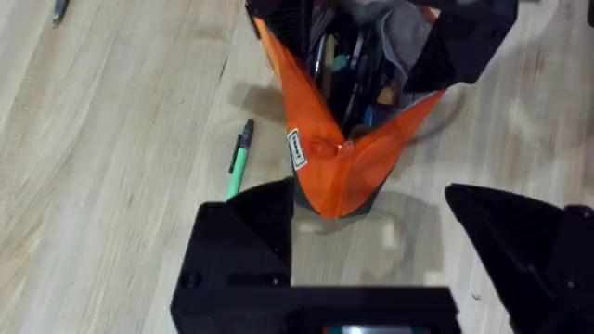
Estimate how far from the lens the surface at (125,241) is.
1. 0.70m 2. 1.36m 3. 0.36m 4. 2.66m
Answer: 3
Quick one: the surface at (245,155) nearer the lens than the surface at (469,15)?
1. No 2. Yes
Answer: 1
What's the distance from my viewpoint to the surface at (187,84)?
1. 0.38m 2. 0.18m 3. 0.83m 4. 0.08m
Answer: 1
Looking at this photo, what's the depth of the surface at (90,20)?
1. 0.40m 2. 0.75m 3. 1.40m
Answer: 1
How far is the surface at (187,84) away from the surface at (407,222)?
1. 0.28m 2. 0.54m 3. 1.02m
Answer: 1
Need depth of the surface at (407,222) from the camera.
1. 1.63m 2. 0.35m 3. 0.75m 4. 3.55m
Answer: 2
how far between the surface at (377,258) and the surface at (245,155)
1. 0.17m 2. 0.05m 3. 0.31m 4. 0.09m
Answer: 1
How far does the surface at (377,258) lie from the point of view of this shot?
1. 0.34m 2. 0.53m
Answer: 1
